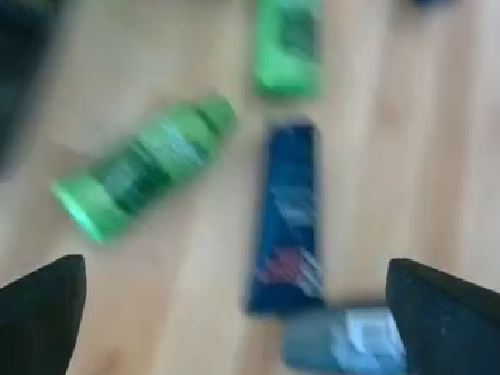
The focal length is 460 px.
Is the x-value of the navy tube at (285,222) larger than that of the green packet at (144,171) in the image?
yes
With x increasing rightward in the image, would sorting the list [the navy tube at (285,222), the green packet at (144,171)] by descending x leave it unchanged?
yes
